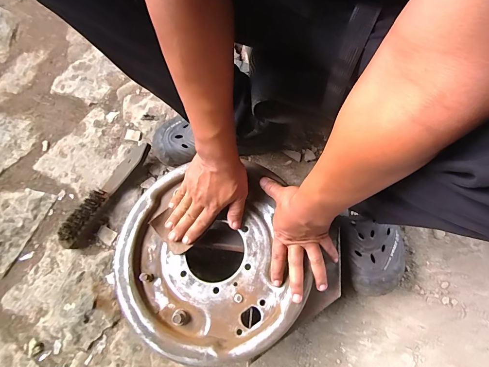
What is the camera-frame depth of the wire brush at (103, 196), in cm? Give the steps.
Opposite edges: (148, 143), (63, 247)
True size across the view ≈ 25.8 cm
Size in pixels = √((148 − 63)² + (247 − 143)²) = 134 px
Focal length ≈ 290 px
Distance from the camera = focal length × true size ÷ size in pixels = 290 × 25.8 ÷ 134 = 55.8 cm
